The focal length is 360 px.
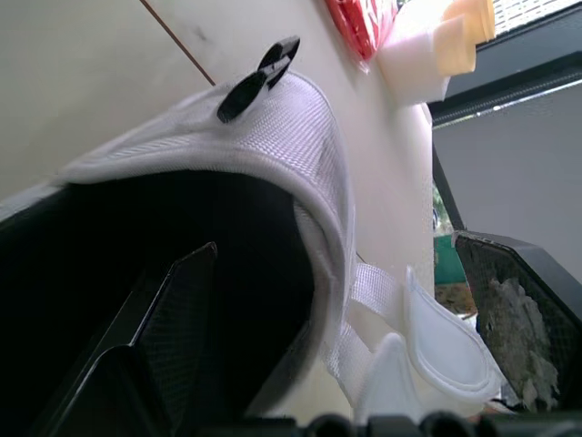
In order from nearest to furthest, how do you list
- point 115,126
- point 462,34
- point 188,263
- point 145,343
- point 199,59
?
point 145,343 → point 188,263 → point 115,126 → point 199,59 → point 462,34

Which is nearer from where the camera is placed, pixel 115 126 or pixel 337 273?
pixel 337 273

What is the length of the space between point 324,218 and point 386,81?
1.422ft

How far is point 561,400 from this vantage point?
0.200ft

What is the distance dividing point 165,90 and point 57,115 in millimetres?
51

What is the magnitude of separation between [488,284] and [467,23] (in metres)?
0.425

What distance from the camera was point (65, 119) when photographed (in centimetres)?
11.0

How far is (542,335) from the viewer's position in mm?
64

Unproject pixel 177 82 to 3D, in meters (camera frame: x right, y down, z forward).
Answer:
(-0.050, -0.061, 0.156)

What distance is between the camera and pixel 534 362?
2.63 inches

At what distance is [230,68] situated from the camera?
0.190 metres

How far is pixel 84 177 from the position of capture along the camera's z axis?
0.262 feet

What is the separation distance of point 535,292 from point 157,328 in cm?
7.0

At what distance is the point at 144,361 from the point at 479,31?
1.589 feet

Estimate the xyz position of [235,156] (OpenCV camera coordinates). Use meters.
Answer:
(-0.012, -0.014, 0.075)

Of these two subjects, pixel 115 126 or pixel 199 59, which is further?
pixel 199 59

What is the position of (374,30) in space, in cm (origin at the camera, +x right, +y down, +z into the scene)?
(8.6, -19.6, 36.6)

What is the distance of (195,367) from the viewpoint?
85mm

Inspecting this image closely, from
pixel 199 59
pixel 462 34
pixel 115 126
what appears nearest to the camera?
pixel 115 126

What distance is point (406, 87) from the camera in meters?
0.453

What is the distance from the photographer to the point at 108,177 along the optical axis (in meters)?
0.079

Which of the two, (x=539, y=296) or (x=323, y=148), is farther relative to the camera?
(x=323, y=148)

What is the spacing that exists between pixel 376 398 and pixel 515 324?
13.0cm
